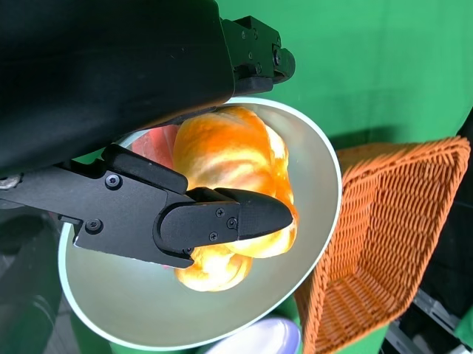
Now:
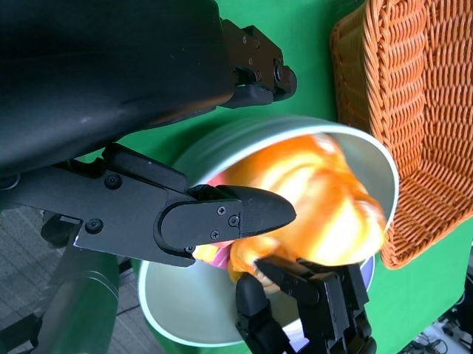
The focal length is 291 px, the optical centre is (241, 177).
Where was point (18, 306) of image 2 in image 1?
out of view
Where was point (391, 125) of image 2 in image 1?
[338, 239]
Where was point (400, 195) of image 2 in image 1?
[332, 294]
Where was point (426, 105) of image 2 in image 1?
[369, 227]
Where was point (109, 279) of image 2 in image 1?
[50, 306]
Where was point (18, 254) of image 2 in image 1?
out of view
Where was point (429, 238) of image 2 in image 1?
[345, 340]
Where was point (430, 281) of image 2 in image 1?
out of view
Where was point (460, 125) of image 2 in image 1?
[390, 251]
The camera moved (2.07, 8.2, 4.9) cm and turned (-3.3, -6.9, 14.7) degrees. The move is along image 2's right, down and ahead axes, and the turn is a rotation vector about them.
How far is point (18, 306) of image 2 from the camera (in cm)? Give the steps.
In image 1: out of view, so can't triangulate
Depth by eye ≈ 95.0 cm
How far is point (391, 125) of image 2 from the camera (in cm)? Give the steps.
In image 1: (338, 239)
Lens distortion: small
With the camera's turn undone = (338, 239) rotated by (3.3, 6.9, -14.7) degrees = (389, 192)
Disparity in y = 192 - 125 = 67 px
Pixels from centre = 192 - 177 = 15 px
Depth = (focal length · move down - pixels from centre · move ahead) / disparity = (291 · 8.2 - 15 · 4.9) / 67 = (2386.2 - 73.5) / 67 = 2312.7 / 67 = 34.5 cm
